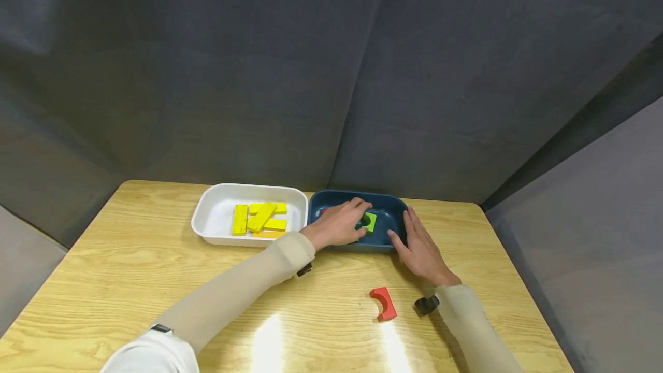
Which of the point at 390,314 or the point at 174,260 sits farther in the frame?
the point at 174,260

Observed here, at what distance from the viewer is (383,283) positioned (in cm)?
54.2

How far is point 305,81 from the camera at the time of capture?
427 millimetres

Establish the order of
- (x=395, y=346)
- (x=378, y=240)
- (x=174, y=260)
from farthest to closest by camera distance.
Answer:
(x=378, y=240), (x=174, y=260), (x=395, y=346)

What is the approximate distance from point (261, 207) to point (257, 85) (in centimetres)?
30.9

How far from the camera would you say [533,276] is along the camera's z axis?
60.0cm

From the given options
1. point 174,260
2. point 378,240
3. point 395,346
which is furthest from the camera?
point 378,240

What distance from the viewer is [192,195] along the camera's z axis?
67.1 centimetres

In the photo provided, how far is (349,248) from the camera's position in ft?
1.933

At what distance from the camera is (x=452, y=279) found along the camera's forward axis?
46.1cm

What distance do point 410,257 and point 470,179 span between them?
316 mm

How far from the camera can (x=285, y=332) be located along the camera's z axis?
0.457m

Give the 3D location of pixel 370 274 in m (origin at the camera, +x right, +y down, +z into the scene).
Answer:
(0.103, 0.215, 0.552)

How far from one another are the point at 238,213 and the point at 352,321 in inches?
14.17

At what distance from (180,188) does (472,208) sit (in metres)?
0.816

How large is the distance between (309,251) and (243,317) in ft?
0.664

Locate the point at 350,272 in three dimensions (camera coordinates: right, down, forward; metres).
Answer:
(0.061, 0.209, 0.553)

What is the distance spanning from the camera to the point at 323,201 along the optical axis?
0.638m

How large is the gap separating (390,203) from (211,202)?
437 mm

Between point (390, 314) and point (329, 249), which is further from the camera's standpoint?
point (329, 249)

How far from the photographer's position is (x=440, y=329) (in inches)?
19.65

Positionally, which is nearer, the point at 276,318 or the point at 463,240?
the point at 276,318

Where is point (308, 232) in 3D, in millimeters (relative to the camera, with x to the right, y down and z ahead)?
(-26, 94, 456)
